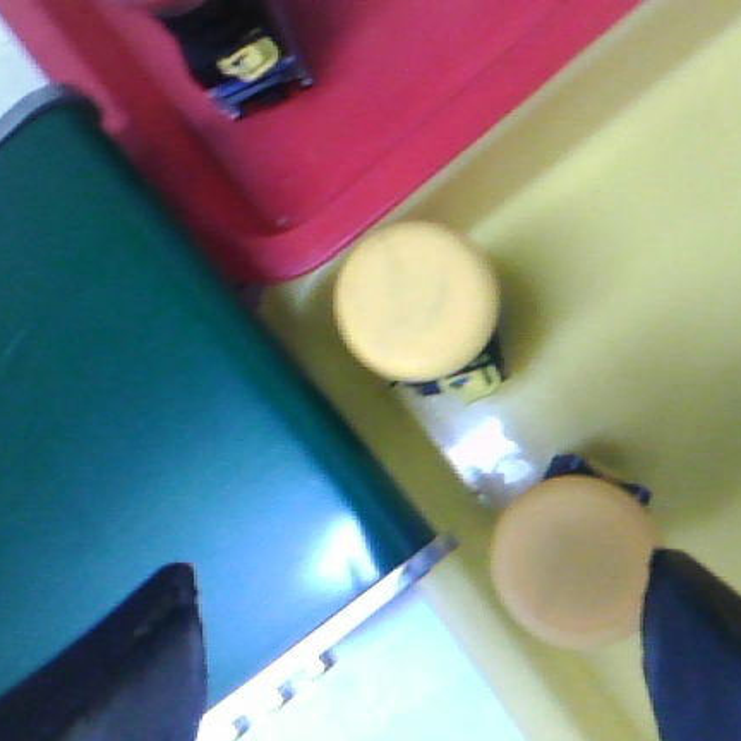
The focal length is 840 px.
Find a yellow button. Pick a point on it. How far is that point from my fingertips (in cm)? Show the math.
Where the fingertips would meet: at (438, 623), depth ≈ 11.7 cm
Yellow button: at (415, 292), depth ≈ 19.4 cm
Ahead = object depth - fingertip depth = 19.4 - 11.7 = 7.7 cm
Right of the fingertips ≈ -0.3 cm
Down from the fingertips ≈ -5.5 cm
Straight-line distance = √(ahead² + right² + down²) = √(7.7² + (-0.3)² + (-5.5)²) = 9.5 cm
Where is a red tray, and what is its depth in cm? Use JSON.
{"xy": [275, 187], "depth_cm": 28.0}
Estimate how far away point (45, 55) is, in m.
0.265
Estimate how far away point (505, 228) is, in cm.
26.9
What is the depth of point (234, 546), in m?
0.207
